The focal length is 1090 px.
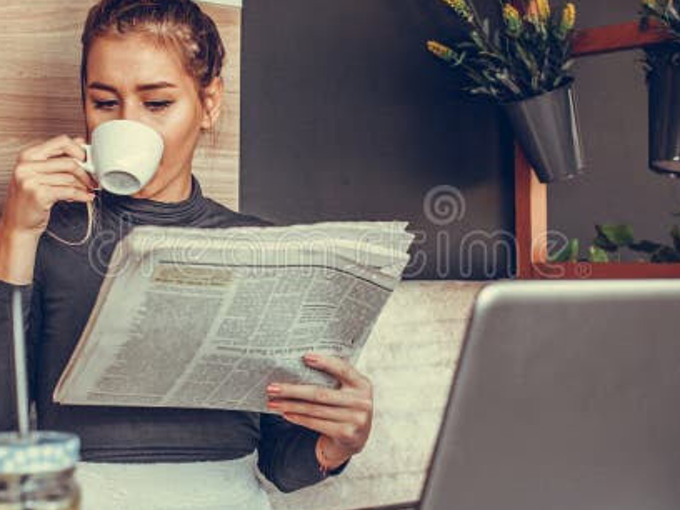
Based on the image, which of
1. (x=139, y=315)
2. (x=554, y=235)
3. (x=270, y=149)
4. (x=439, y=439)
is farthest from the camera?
(x=554, y=235)

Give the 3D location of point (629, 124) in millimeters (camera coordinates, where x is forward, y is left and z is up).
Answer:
(2683, -713, 323)

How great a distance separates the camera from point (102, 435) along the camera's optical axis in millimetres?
1485

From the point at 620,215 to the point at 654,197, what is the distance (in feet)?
0.42

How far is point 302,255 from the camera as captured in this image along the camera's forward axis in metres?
1.14

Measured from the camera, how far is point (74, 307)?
1.53 m

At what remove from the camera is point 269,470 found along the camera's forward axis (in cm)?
163

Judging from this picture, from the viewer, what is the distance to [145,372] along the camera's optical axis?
118cm

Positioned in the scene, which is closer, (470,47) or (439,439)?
(439,439)

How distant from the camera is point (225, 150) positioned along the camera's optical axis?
6.59 feet

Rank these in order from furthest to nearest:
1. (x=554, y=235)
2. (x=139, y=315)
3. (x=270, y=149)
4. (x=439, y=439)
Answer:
1. (x=554, y=235)
2. (x=270, y=149)
3. (x=139, y=315)
4. (x=439, y=439)

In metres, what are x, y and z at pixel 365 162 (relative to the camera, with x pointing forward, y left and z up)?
(2.27, -0.05, 0.19)

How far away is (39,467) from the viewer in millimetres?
734

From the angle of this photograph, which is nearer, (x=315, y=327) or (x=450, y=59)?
(x=315, y=327)

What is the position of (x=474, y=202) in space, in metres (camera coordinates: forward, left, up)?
(2.45, -0.30, 0.12)

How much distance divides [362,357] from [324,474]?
0.29m

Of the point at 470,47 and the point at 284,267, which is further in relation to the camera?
the point at 470,47

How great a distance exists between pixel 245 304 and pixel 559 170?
1.17m

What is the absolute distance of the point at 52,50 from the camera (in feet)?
5.85

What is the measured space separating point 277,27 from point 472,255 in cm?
68

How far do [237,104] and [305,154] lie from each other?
0.20 m

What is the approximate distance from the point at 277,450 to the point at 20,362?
2.61 feet

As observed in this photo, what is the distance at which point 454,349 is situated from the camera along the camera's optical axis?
194 centimetres
